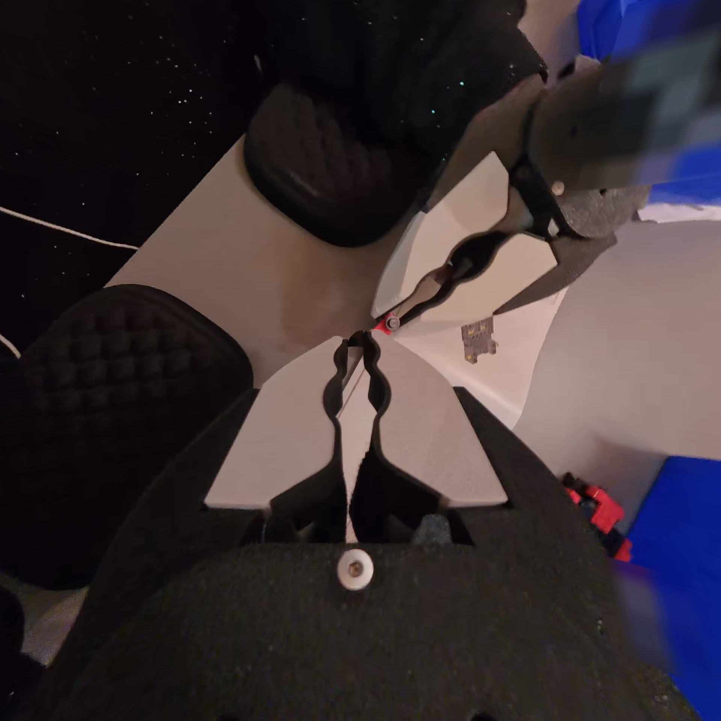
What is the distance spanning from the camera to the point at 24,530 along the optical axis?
0.17 meters

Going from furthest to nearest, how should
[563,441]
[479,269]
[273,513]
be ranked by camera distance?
1. [563,441]
2. [479,269]
3. [273,513]

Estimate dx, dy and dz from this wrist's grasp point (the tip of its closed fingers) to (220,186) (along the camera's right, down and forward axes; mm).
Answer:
(-101, -117, 77)

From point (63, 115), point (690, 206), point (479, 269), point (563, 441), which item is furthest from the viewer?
point (690, 206)

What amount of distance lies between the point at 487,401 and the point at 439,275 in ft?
0.33

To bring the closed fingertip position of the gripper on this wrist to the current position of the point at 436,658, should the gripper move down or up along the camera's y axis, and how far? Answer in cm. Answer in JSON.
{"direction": "down", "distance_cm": 5.0}

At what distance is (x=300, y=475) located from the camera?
68 millimetres

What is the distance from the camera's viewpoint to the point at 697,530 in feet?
0.70

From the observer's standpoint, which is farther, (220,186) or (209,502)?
(220,186)

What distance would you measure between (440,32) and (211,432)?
0.774ft

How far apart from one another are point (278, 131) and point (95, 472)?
25.0 centimetres

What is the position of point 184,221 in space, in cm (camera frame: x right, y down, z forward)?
(-12.5, -9.9, 21.5)

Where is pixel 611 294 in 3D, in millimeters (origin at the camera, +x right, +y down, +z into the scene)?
(221, -58, 266)

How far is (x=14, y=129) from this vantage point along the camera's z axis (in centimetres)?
16.4

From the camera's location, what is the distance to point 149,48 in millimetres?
194

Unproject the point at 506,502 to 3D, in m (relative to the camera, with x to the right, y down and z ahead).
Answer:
(0.030, 0.030, 0.063)

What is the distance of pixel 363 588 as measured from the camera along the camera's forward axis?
4.8 centimetres

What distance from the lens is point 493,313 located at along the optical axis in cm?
16.0

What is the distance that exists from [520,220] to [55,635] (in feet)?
1.22

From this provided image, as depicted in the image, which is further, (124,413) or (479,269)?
(124,413)

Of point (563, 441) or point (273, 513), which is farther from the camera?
point (563, 441)

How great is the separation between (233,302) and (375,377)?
0.16m

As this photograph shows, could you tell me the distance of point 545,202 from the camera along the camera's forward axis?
0.484 ft

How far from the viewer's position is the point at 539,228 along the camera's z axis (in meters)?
0.16

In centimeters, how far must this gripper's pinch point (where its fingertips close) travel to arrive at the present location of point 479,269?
7.3

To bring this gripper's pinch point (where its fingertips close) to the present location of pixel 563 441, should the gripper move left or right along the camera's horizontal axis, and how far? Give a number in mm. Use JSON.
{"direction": "right", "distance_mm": 170}

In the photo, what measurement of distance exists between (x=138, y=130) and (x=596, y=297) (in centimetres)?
37.4
